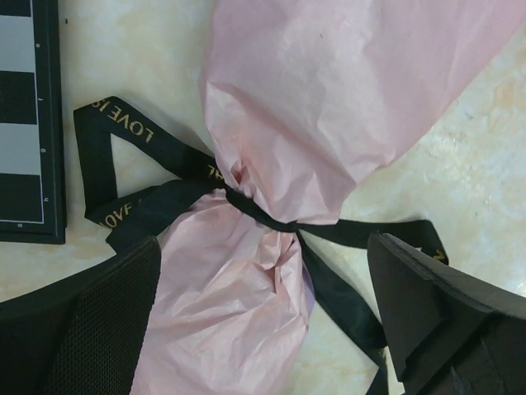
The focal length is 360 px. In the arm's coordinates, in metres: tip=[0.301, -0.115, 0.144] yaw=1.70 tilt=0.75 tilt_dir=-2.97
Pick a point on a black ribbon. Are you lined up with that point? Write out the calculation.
Black ribbon: at (139, 213)
Where the gripper would land if lowered straight down: (271, 217)
Gap right in the image ≈ -0.095 m
Gap up in the image ≈ -0.006 m
Image right, in the arm's axes = (cos(yaw), sin(yaw)) = (cos(1.70), sin(1.70)) = (-0.129, 0.992)
Image up, in the arm's axes = (-sin(yaw), cos(yaw)) = (-0.992, -0.129)
Move = gap right · image right + gap up · image up = -0.095 · (-0.129, 0.992) + (-0.006) · (-0.992, -0.129) = (0.018, -0.093) m
Goal = tip + move = (0.301, -0.115) + (0.018, -0.093) = (0.319, -0.208) m
Distance to move = √(0.018² + (-0.093)²) = 0.095 m
Lined up (within 0.02 m)? 0.095 ≥ 0.02, so no
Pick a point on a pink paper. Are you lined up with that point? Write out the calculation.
Pink paper: at (336, 74)
Where the gripper would land if lowered straight down: (271, 217)
Gap right in the image ≈ 0.031 m
Gap up in the image ≈ 0.075 m
Image right, in the arm's axes = (cos(yaw), sin(yaw)) = (cos(1.70), sin(1.70)) = (-0.129, 0.992)
Image up, in the arm's axes = (-sin(yaw), cos(yaw)) = (-0.992, -0.129)
Move = gap right · image right + gap up · image up = 0.031 · (-0.129, 0.992) + 0.075 · (-0.992, -0.129) = (-0.078, 0.021) m
Goal = tip + move = (0.301, -0.115) + (-0.078, 0.021) = (0.223, -0.094) m
Distance to move = √((-0.078)² + 0.021²) = 0.081 m
Lined up (within 0.02 m)? 0.081 ≥ 0.02, so no
